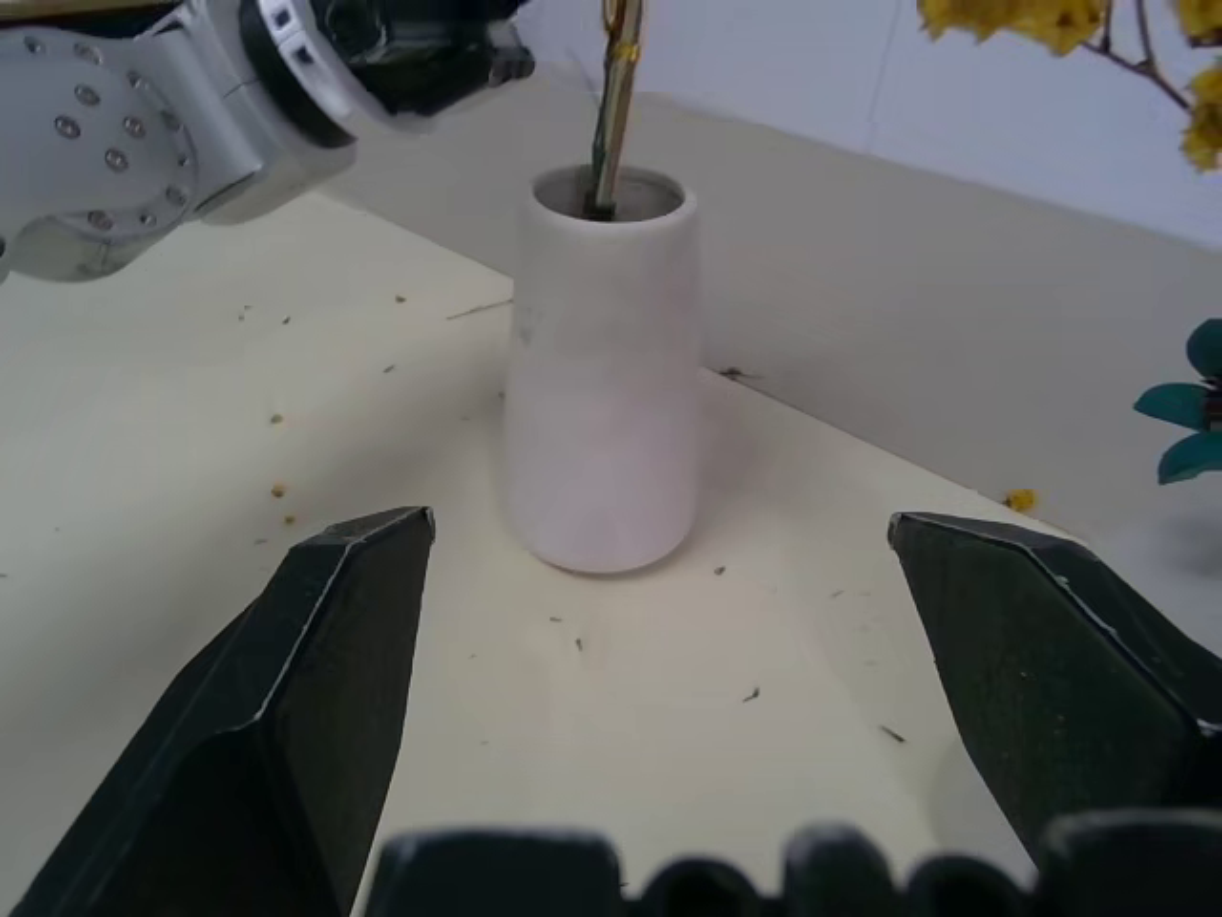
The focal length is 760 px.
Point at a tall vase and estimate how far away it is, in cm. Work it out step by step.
Pixel: (602, 371)
Opposite edges: (510, 369), (698, 371)
Apparent size = √((698 - 510)² + (371 - 369)²) = 188 px
Actual size ≈ 6.5 cm
Distance from the camera = focal length · actual size / apparent size = 760 · 6.5 / 188 = 26.3 cm
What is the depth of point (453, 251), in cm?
51.4
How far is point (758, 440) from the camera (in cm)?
37.3
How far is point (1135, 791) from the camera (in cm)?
6.2
